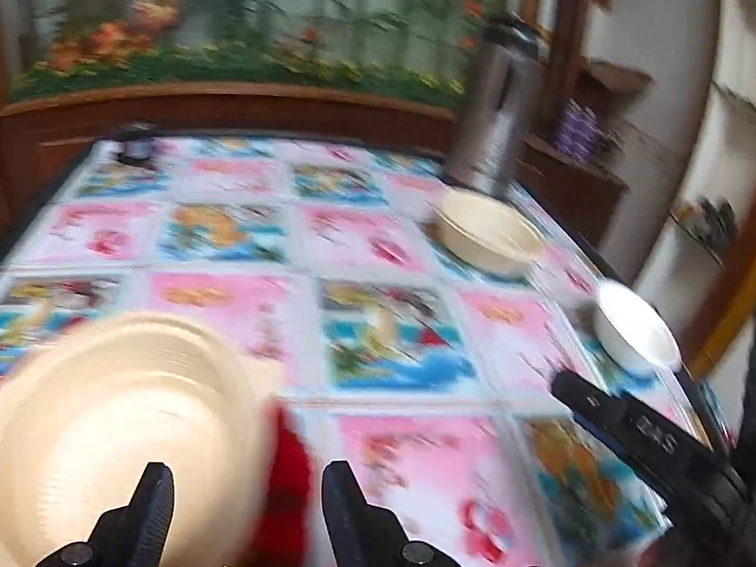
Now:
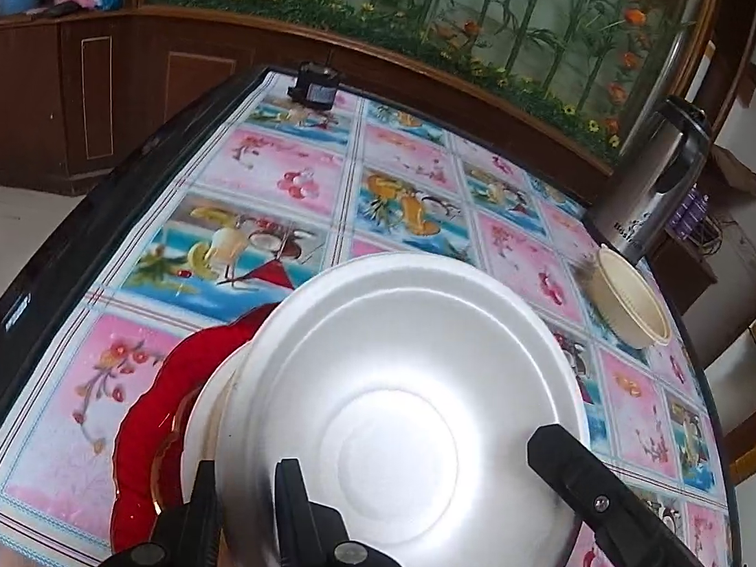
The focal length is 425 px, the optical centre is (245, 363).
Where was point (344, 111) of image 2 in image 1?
[169, 157]
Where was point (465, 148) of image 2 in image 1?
[297, 151]
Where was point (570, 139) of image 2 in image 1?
[436, 107]
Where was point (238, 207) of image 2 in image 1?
[53, 278]
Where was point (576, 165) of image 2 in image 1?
[450, 131]
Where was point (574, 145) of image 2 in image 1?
[442, 111]
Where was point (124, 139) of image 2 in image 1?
hidden
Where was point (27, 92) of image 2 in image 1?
out of view
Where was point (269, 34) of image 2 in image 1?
[124, 102]
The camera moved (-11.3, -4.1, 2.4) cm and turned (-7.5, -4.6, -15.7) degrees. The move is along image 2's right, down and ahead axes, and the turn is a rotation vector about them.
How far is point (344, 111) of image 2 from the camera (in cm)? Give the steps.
Match in image 1: (169, 157)
Lens distortion: too large to triangulate
Depth ≈ 52.0 cm
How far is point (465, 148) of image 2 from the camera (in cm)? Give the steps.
Match in image 1: (297, 151)
Lens distortion: too large to triangulate
Depth ≈ 53.3 cm
